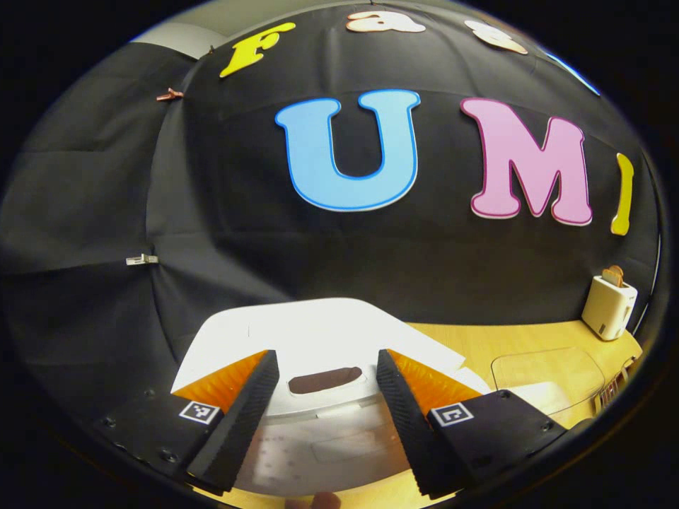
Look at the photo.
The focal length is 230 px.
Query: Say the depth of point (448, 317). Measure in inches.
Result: About 20.4 inches.
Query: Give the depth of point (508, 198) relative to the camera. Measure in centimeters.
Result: About 35.9 centimeters.
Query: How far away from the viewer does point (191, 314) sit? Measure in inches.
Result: About 23.8 inches.
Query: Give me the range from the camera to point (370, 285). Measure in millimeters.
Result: About 549 millimeters.
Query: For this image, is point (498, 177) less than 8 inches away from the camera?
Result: No.
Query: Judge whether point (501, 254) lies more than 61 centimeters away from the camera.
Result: No.
